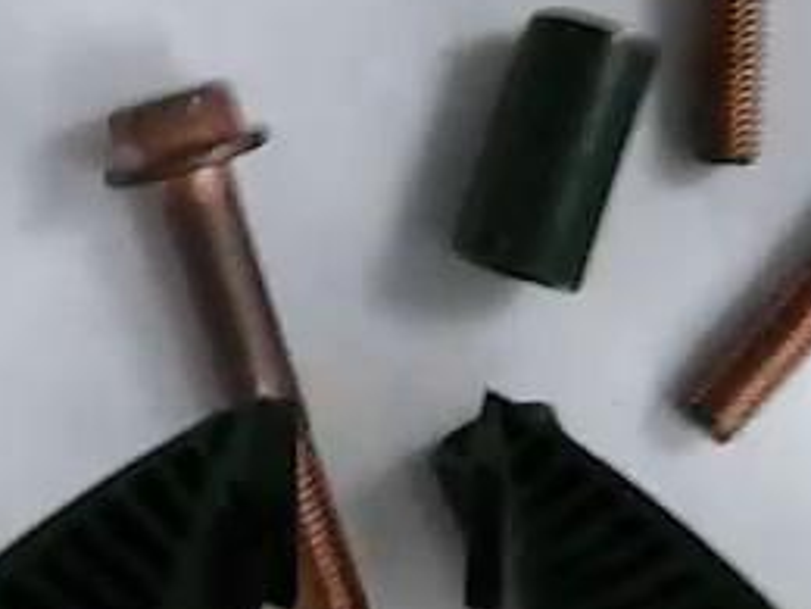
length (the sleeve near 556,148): 35 millimetres
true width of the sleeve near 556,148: 18 millimetres
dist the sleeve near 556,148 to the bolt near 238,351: 47 millimetres
